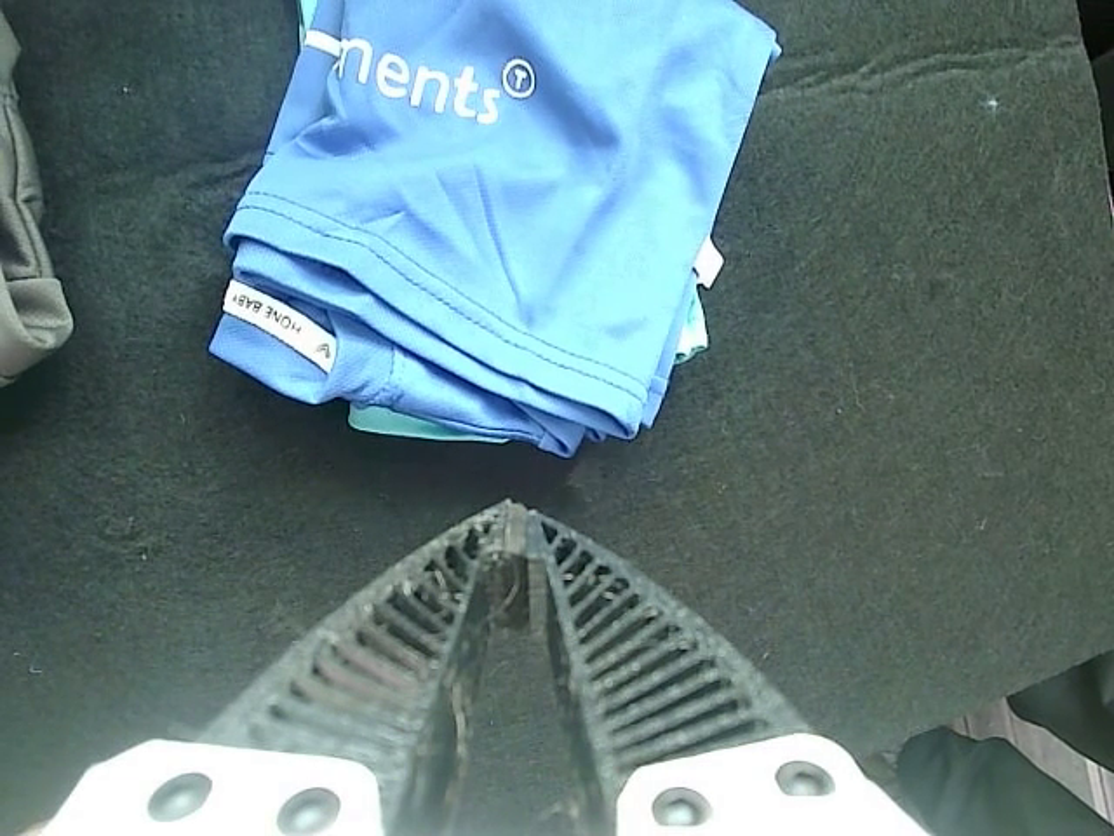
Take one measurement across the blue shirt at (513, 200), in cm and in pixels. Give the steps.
Actual size ≈ 16.0 cm
Endpoints: (270, 140), (703, 247)
Size in the image = √((703 − 270)² + (247 − 140)²) = 446 px
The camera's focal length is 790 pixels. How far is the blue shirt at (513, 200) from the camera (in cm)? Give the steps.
Depth = focal length × actual size ÷ size in the image = 790 × 16.0 ÷ 446 = 28.3 cm
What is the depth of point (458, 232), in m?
0.27
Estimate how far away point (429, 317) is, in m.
0.26
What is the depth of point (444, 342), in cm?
26.7
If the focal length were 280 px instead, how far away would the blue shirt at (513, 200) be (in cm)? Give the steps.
Depth = focal length × actual size ÷ size in the image = 280 × 16.0 ÷ 446 = 10.0 cm
